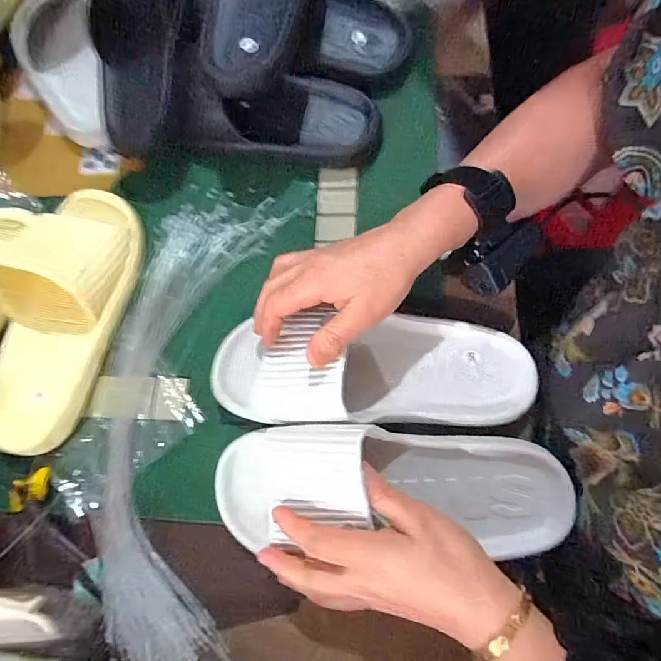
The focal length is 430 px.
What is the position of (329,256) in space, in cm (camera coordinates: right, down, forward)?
(-0.1, -5.4, 31.2)

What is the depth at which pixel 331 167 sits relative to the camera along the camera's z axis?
44.4cm

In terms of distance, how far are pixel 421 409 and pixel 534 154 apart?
0.712ft

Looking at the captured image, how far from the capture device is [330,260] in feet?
1.010

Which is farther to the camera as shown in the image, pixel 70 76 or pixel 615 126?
pixel 70 76

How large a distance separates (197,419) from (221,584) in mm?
135

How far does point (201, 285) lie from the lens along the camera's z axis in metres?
0.416

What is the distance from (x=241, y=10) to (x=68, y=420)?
42.7cm

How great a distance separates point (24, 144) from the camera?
21.00 inches

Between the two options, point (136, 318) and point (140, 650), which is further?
point (136, 318)

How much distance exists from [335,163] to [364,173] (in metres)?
0.032

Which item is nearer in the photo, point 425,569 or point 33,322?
point 425,569

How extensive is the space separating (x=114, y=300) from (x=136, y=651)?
0.290 metres

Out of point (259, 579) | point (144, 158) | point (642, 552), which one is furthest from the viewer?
point (144, 158)

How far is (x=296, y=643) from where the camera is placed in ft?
1.069

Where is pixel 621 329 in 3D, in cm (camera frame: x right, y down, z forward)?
(18.6, -0.1, 27.2)

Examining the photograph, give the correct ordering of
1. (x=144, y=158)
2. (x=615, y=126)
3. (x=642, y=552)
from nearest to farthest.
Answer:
1. (x=642, y=552)
2. (x=615, y=126)
3. (x=144, y=158)

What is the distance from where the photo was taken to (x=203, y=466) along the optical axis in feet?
1.213

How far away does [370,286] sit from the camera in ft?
0.983

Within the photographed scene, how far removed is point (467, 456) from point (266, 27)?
1.487ft

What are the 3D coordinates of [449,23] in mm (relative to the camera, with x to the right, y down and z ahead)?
(138, -357, 495)

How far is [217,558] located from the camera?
1.143 ft

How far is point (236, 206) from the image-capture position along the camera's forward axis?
17.51 inches
